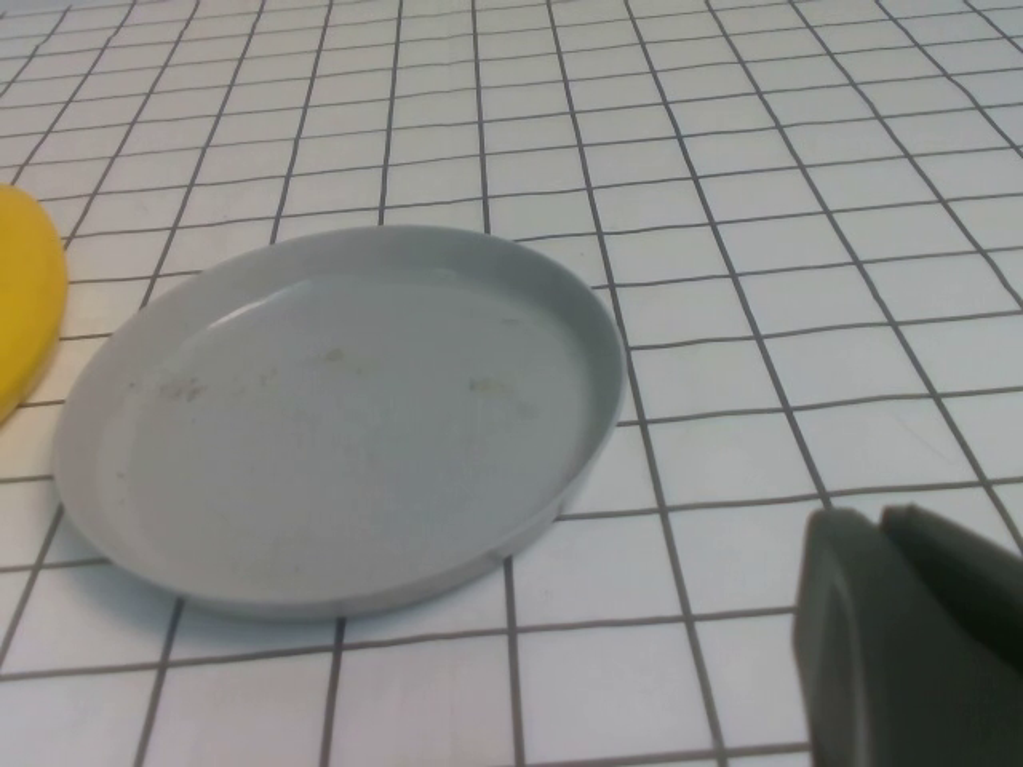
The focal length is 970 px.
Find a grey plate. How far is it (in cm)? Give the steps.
Position in the image: (342, 422)
Edge pixels: (56, 481), (622, 368)
Size in pixels = sqrt((622 - 56)**2 + (481 - 368)**2) = 577 px
Physical size ~ 18.3 cm
Distance = focal length * physical size / size in pixels = 970 * 18.3 / 577 = 30.8 cm
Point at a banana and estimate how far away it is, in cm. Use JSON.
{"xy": [34, 275], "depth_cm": 36.8}
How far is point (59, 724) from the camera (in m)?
0.259
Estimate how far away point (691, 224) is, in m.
0.410
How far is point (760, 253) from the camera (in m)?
0.389
